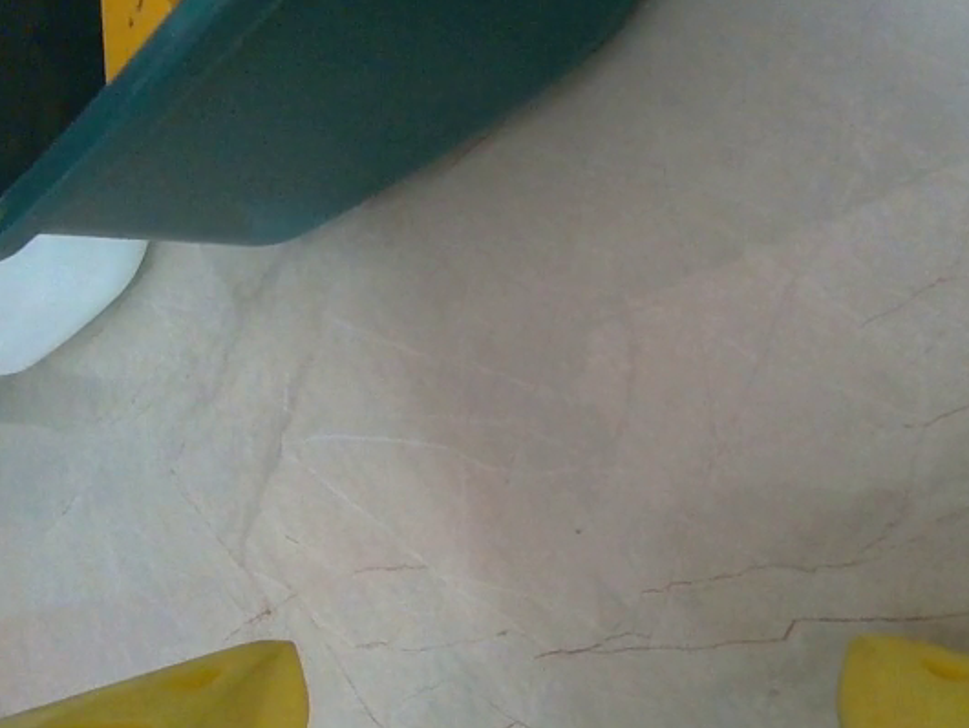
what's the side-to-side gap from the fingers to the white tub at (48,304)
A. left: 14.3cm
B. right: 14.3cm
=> A. left: 14.3cm
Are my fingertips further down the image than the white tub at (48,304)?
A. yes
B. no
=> A. yes
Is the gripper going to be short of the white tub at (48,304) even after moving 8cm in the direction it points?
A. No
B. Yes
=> B. Yes
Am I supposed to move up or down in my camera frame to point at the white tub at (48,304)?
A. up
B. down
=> A. up
